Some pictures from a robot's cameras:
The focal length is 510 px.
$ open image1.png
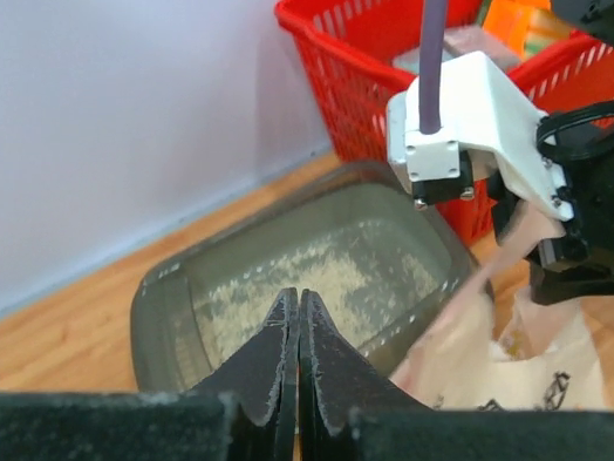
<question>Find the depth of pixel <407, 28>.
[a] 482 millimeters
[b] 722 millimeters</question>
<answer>[b] 722 millimeters</answer>
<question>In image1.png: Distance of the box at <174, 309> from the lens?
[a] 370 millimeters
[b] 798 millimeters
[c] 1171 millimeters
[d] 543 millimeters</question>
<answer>[d] 543 millimeters</answer>
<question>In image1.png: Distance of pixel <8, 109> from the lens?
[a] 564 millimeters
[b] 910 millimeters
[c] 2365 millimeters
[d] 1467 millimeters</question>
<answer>[a] 564 millimeters</answer>
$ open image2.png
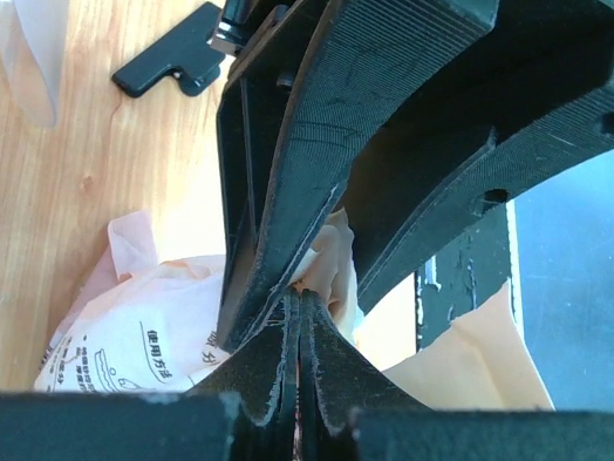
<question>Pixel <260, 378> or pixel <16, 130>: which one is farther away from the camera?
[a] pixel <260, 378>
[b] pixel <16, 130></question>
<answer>[b] pixel <16, 130></answer>
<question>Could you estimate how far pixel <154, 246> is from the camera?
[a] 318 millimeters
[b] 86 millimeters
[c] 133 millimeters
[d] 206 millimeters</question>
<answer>[a] 318 millimeters</answer>
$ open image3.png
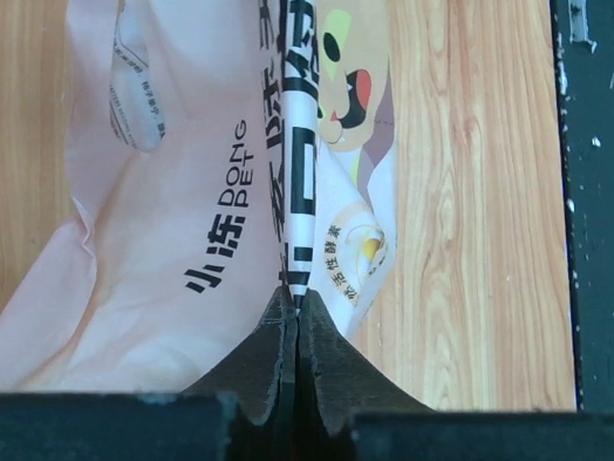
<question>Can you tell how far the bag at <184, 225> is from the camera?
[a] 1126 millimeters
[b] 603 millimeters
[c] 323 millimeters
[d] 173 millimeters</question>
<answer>[d] 173 millimeters</answer>
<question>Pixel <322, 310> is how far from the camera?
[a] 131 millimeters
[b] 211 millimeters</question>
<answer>[a] 131 millimeters</answer>
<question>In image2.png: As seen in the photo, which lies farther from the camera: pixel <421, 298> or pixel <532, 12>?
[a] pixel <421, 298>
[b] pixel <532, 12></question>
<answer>[a] pixel <421, 298></answer>
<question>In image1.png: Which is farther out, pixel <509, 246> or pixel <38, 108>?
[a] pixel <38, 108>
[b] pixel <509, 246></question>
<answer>[a] pixel <38, 108></answer>
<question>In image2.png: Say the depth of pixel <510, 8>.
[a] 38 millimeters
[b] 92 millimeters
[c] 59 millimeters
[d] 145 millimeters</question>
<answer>[b] 92 millimeters</answer>
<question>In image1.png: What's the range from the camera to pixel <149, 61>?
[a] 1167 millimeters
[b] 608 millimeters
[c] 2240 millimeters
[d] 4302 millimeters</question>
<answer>[b] 608 millimeters</answer>
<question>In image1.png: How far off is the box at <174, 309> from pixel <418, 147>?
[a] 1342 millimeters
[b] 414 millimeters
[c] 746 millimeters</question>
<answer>[b] 414 millimeters</answer>
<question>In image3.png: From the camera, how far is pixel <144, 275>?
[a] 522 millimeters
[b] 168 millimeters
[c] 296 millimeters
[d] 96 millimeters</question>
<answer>[b] 168 millimeters</answer>
